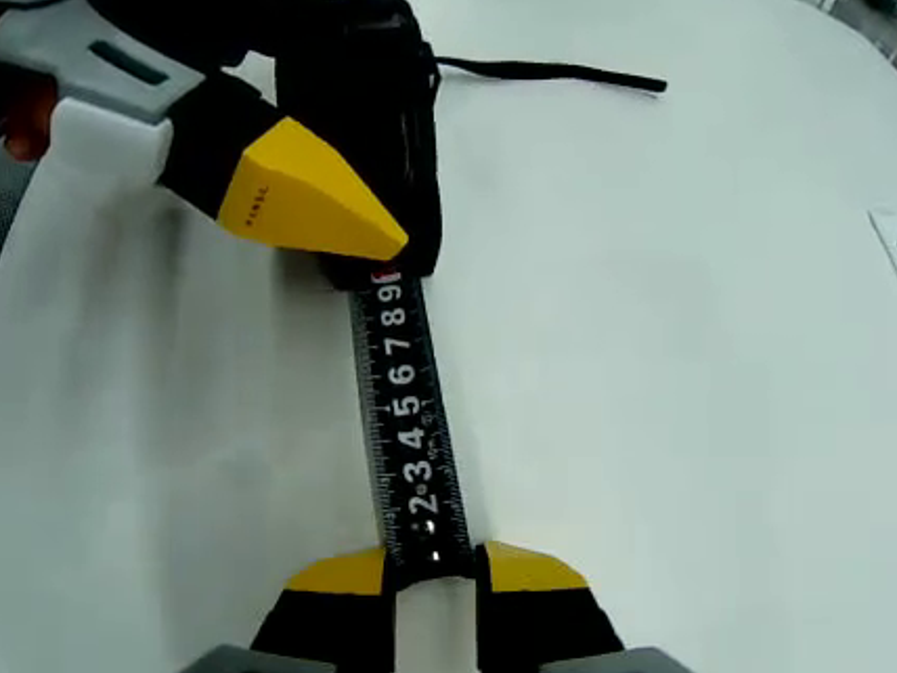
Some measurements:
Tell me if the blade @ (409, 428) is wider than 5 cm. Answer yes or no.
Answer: No.
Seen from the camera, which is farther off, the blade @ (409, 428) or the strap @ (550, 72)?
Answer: The strap.
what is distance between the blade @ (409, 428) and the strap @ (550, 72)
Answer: About 0.202 m.
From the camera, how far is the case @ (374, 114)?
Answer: About 0.106 m.
